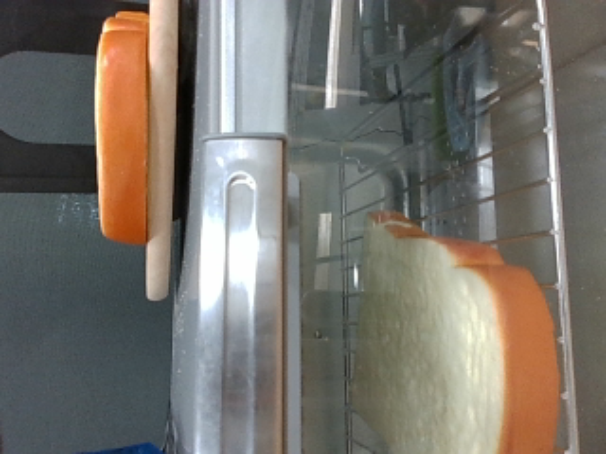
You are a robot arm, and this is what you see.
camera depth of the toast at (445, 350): 21.9 cm.
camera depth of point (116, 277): 49.4 cm.
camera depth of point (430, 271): 23.3 cm.
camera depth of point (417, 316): 24.1 cm.
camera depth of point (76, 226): 47.7 cm.
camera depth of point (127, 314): 50.2 cm.
